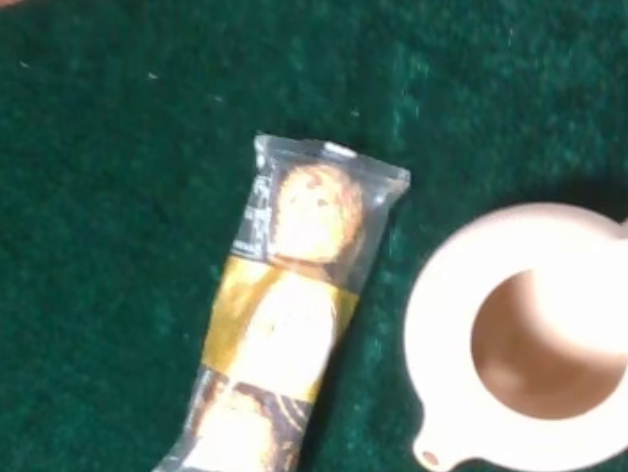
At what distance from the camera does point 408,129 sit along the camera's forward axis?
0.383 m

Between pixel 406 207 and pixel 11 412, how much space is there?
163 millimetres

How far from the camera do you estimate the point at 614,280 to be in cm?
32.5

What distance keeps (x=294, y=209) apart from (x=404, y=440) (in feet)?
0.293

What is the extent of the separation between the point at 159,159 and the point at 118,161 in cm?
1.6

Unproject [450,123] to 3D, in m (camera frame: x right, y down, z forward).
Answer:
(0.047, -0.039, 0.382)

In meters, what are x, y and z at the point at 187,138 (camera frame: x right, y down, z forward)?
(-0.046, -0.036, 0.393)

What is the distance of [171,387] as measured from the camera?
1.270 feet

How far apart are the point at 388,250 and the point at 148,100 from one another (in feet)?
0.341

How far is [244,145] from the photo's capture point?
39.1cm

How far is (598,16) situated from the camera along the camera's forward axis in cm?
37.7

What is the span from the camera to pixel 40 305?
1.295 ft

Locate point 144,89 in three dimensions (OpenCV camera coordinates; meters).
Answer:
(-0.062, -0.054, 0.397)

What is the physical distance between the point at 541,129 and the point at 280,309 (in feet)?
0.355

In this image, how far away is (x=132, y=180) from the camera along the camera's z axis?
39.5 cm

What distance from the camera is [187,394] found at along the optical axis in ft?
1.267

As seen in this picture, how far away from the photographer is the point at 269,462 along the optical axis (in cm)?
36.5

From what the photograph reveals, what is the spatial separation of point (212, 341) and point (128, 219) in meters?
0.057
